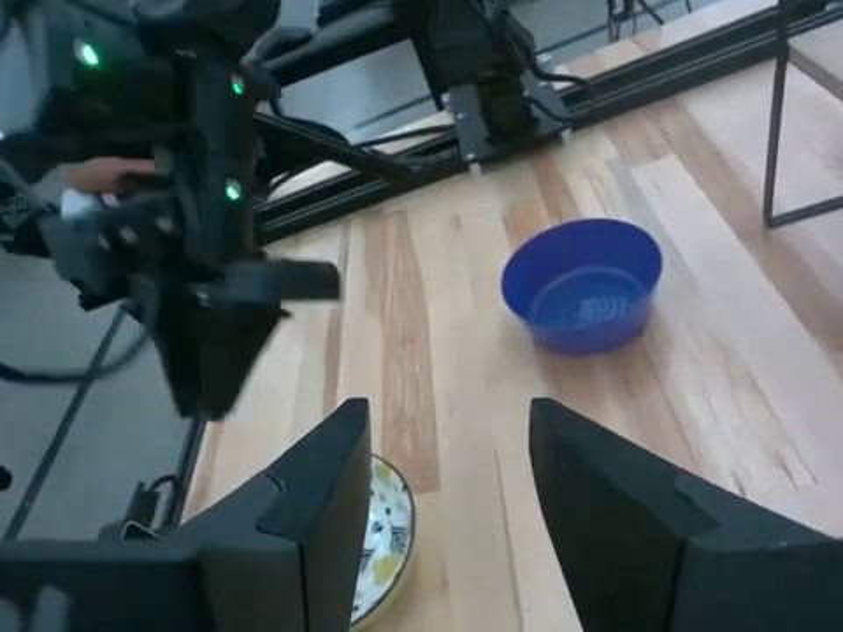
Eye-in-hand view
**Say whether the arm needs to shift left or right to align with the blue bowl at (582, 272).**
right

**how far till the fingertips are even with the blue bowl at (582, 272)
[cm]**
36.9 cm

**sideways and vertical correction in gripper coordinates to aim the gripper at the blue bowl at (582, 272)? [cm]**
14.6 cm to the right, 7.7 cm down

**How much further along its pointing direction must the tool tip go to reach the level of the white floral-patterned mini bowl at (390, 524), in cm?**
20.0 cm

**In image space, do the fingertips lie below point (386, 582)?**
no

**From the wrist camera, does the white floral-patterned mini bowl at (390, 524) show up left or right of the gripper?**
left

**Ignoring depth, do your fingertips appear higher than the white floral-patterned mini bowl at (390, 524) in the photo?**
yes

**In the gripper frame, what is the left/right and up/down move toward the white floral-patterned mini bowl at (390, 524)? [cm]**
1.4 cm to the left, 19.6 cm down

